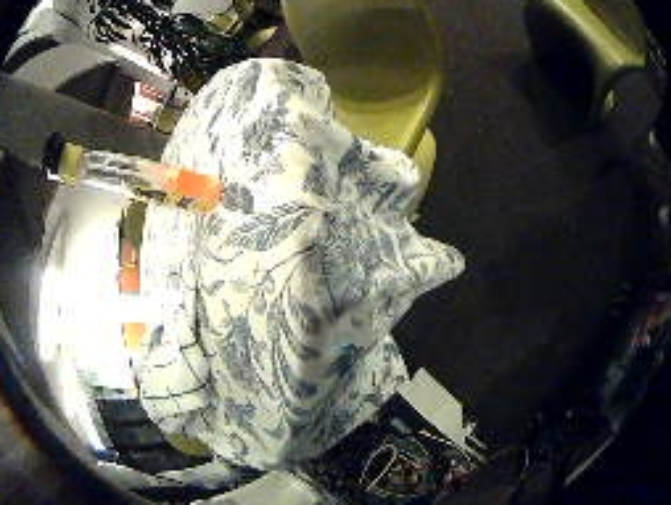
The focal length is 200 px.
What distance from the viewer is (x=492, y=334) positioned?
0.69 meters

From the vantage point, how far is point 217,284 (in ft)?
0.68

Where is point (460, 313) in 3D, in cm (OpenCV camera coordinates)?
(53.4, 28.5, 77.4)

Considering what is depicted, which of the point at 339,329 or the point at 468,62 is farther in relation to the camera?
the point at 468,62

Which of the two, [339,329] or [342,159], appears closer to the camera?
[339,329]

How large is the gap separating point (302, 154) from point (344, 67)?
1.597 ft

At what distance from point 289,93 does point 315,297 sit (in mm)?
208

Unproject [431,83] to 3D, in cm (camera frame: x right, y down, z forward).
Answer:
(23.7, -38.9, 33.1)

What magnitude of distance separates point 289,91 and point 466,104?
3.479 feet

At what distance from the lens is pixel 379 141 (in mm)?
422

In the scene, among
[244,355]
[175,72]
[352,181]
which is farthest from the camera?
[175,72]

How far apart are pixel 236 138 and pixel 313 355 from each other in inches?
9.77

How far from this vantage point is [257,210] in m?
0.17

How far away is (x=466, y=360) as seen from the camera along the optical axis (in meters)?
0.74

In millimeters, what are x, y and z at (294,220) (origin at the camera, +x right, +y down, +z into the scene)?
(-31, -23, 145)

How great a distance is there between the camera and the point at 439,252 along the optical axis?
351mm

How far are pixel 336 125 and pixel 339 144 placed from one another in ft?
0.08

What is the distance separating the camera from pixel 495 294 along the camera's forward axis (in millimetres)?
699

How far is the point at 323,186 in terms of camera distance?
169 mm

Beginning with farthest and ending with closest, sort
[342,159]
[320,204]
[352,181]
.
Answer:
[352,181], [342,159], [320,204]

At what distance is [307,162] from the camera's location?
156mm

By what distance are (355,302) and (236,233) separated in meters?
0.13

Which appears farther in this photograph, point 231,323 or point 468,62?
point 468,62
